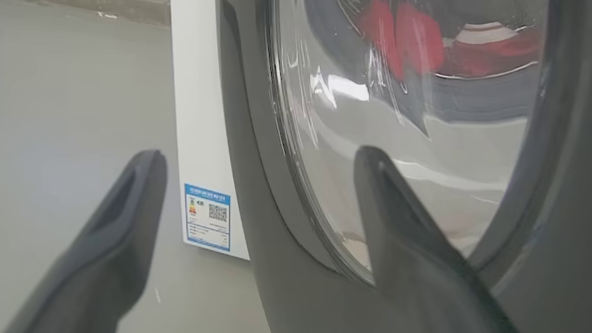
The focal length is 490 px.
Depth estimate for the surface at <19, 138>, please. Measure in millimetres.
775
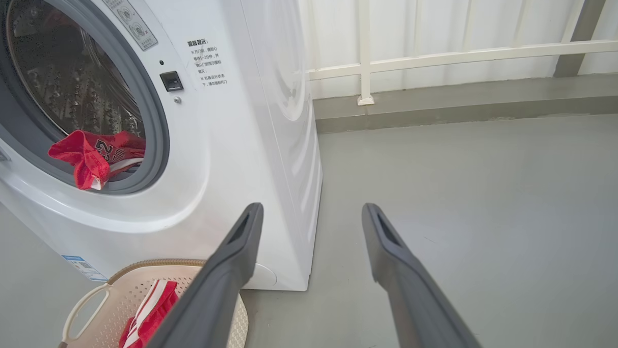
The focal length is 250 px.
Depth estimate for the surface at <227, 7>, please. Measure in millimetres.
242
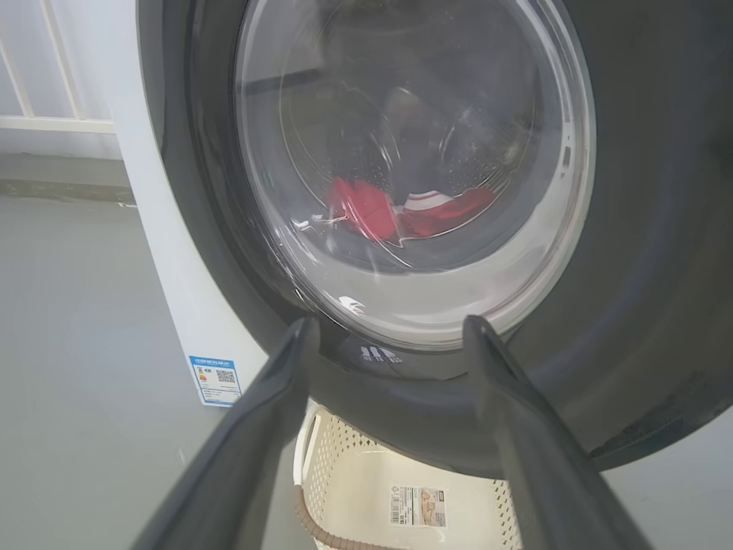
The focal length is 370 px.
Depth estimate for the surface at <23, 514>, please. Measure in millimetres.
439
